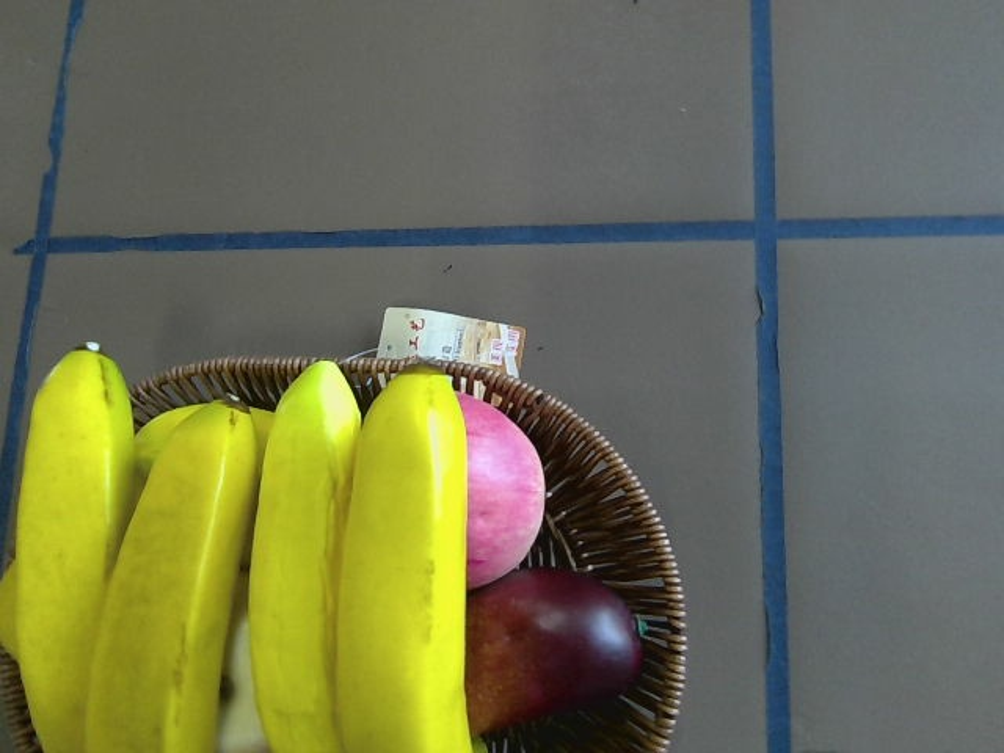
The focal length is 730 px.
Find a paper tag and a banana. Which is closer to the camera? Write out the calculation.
Paper tag: at (424, 333), depth ≈ 36.2 cm
Banana: at (402, 592), depth ≈ 22.8 cm
Depths: 22.8 < 36.2
Closer to the camera: banana
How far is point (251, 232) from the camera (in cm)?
39.8
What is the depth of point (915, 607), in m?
0.321
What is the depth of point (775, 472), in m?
0.339
